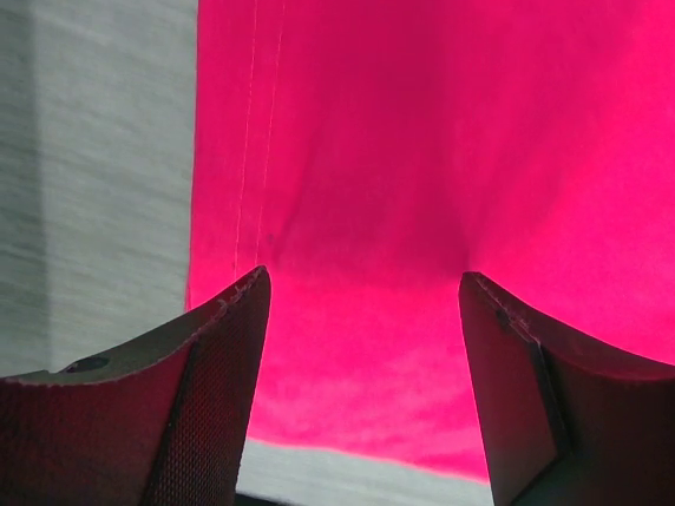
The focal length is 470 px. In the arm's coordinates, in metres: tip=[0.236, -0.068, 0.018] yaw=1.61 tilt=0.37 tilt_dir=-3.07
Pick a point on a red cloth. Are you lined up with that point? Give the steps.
Red cloth: at (521, 111)
Where the gripper would land: (368, 266)
Offset right in the picture ≈ 0.043 m
Offset up in the picture ≈ 0.053 m
Picture right, in the arm's axes = (cos(yaw), sin(yaw)) = (cos(1.61), sin(1.61)) = (-0.039, 0.999)
Picture up, in the arm's axes = (-sin(yaw), cos(yaw)) = (-0.999, -0.039)
Move = offset right × picture right + offset up × picture up = 0.043 × (-0.039, 0.999) + 0.053 × (-0.999, -0.039) = (-0.055, 0.041) m
Goal = tip + move = (0.236, -0.068) + (-0.055, 0.041) = (0.181, -0.027) m
Length of the move = √((-0.055)² + 0.041²) = 0.069 m
Lined up (within 0.02 m)? 0.069 ≥ 0.02, so no
